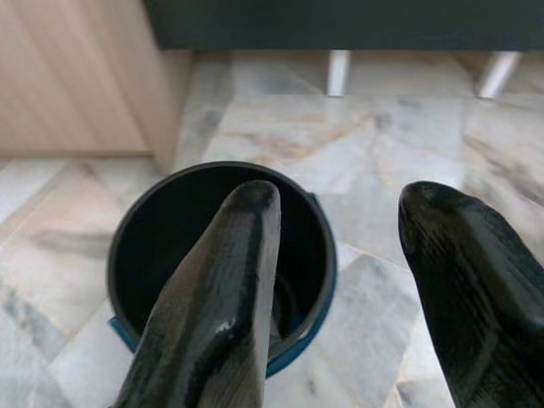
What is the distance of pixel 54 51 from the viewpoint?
23.93 inches

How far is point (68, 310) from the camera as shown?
74.4cm

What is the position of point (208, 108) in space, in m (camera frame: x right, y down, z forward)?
(-0.156, -0.233, 0.978)

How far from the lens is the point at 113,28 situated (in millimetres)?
595

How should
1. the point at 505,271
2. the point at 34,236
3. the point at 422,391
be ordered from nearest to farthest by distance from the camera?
the point at 505,271, the point at 422,391, the point at 34,236

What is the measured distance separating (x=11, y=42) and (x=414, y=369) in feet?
2.684

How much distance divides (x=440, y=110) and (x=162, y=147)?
656mm

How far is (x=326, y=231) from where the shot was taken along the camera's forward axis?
0.489 m

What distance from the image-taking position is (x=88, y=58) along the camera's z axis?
61.6 cm

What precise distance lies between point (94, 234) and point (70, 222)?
63 mm

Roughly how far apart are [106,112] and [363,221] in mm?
532

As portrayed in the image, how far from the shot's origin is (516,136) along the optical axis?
0.908 meters

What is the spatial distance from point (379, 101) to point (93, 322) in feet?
2.599

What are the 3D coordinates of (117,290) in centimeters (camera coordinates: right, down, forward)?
(-17.8, 9.9, 46.5)

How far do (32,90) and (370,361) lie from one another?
735mm

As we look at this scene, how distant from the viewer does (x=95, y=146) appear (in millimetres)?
813

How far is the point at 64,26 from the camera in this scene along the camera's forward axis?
22.43 inches

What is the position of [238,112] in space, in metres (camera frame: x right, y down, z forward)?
(-0.083, -0.222, 0.970)

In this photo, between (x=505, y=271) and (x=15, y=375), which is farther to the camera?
(x=15, y=375)

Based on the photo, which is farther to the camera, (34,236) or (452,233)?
(34,236)

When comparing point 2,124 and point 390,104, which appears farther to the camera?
point 390,104

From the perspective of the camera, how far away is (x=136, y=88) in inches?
27.00

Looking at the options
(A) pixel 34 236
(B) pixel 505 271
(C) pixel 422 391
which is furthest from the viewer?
(A) pixel 34 236
